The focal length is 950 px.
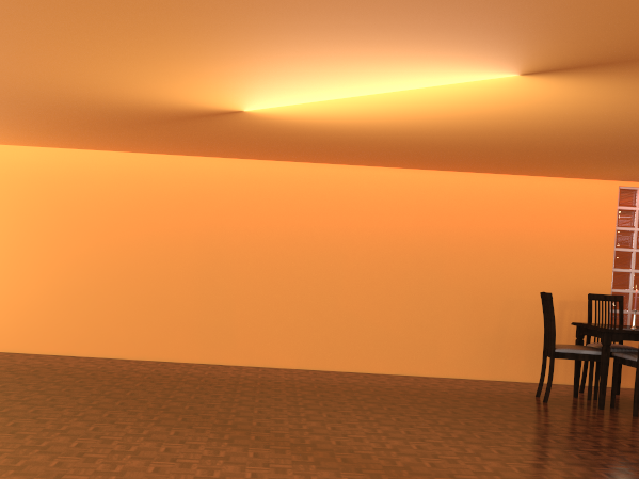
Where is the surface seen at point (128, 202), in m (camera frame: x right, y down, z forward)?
(-1.62, -0.32, 7.99)

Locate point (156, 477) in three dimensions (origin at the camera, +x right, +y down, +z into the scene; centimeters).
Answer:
(-68, 99, 385)

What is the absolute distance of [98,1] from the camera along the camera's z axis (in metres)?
3.02

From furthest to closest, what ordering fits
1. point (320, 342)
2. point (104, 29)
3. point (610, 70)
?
1. point (320, 342)
2. point (610, 70)
3. point (104, 29)

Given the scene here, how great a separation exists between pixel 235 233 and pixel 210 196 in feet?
1.21

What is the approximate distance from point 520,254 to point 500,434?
2.96 m

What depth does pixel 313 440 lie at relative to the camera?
4893 millimetres

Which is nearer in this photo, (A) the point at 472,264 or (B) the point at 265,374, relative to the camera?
(B) the point at 265,374

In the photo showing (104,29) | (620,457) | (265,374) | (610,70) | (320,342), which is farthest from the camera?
(320,342)

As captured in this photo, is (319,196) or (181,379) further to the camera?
(319,196)

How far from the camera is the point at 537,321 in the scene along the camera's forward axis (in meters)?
8.14

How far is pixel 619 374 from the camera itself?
7.62m

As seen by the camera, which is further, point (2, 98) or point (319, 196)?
point (319, 196)

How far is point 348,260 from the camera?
807 cm

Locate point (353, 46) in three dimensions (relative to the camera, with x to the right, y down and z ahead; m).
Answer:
(0.12, -0.69, 3.47)

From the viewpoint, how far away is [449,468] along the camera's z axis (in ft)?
14.4

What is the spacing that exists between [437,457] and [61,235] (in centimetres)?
446

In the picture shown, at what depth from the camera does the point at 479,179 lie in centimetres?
814

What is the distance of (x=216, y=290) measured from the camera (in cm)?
801

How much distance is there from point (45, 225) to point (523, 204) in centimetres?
406

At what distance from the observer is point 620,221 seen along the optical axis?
26.9 feet

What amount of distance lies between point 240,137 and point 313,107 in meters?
1.45

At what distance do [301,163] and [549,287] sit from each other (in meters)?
2.36
